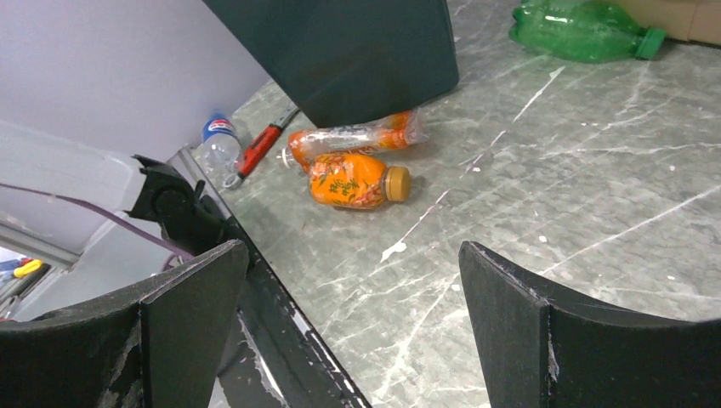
To approach the green bottle seen at <584, 31> from its side facing toward the gripper, should you come in from the left or right, in the camera's view? -> left
To widen the gap between the short orange bottle seen at <354, 183> and the green bottle seen at <584, 31>, which way in the picture should the short orange bottle seen at <354, 183> be slid, left or right? -> left
If you slide a card upward over the picture from the bottom, which of the green bottle seen at <584, 31> or the short orange bottle seen at <354, 183> disappears later? -> the green bottle
Which of the green bottle seen at <584, 31> or the short orange bottle seen at <354, 183> leaves more empty space between itself and the top of the image? -> the short orange bottle
